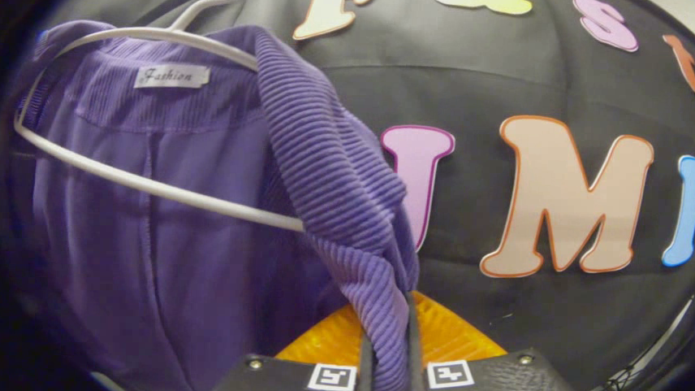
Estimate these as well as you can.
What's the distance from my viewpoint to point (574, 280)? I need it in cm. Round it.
32

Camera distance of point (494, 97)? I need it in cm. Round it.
37

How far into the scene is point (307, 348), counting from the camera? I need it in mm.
87

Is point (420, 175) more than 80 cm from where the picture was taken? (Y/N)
N

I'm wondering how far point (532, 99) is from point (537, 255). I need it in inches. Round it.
12

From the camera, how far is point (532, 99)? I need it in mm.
340

